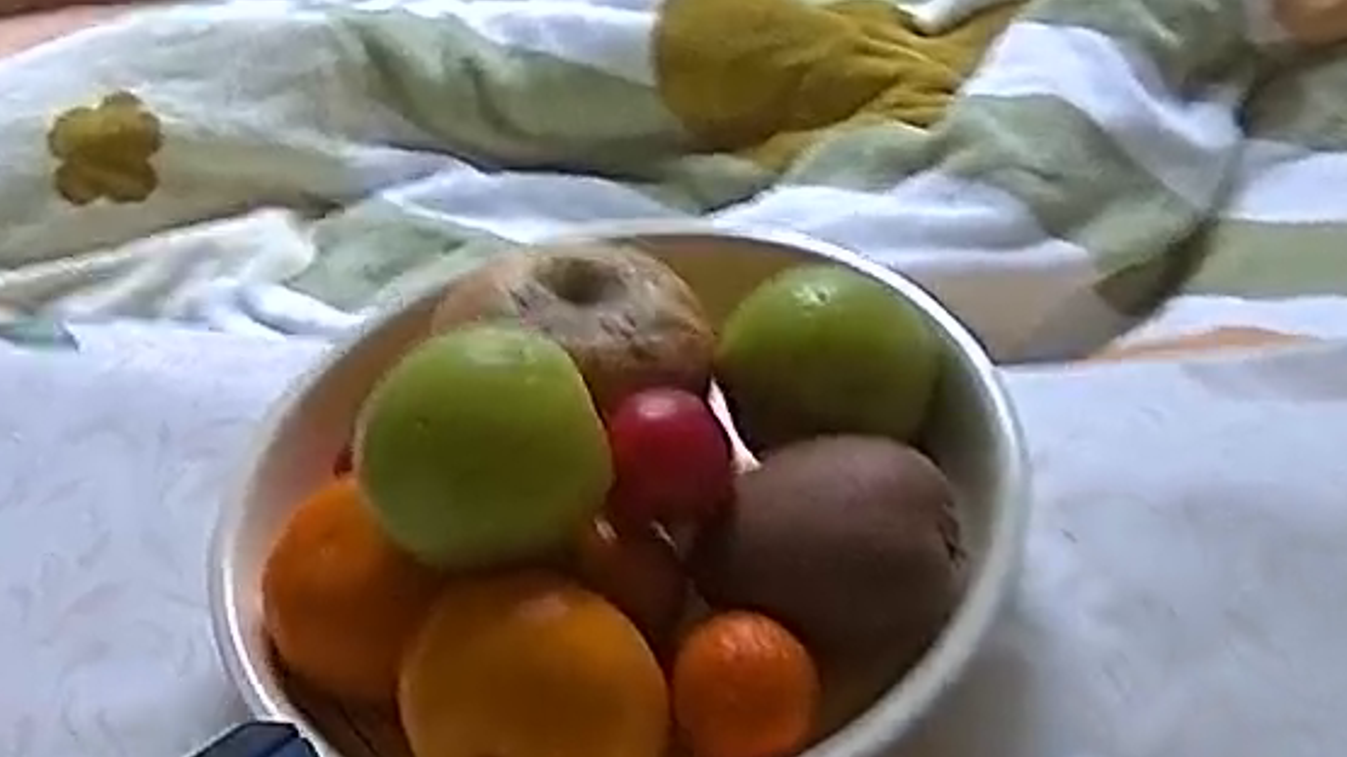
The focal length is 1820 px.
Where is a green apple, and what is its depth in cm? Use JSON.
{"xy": [484, 457], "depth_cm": 36.6}
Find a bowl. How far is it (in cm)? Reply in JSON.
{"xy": [969, 435], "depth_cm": 43.3}
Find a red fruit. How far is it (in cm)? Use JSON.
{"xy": [673, 457], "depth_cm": 39.5}
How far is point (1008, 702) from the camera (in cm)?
41.0
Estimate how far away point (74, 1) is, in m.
0.989
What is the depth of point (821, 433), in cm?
43.1
